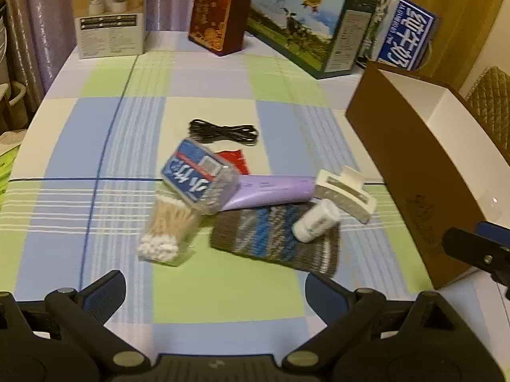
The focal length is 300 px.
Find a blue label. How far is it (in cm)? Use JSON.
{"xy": [191, 169], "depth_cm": 30.4}
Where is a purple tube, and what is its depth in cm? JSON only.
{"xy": [258, 191], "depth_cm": 31.2}
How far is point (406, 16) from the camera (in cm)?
45.5
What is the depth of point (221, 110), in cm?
44.1
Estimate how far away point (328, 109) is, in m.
0.485
